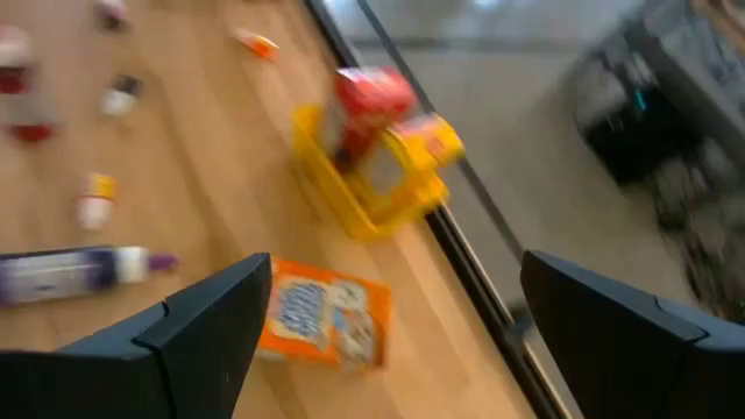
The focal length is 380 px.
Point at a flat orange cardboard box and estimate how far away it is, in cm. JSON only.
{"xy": [324, 314], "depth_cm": 30.8}
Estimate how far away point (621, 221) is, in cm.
219.9
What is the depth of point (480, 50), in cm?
247.2
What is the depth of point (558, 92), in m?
2.635
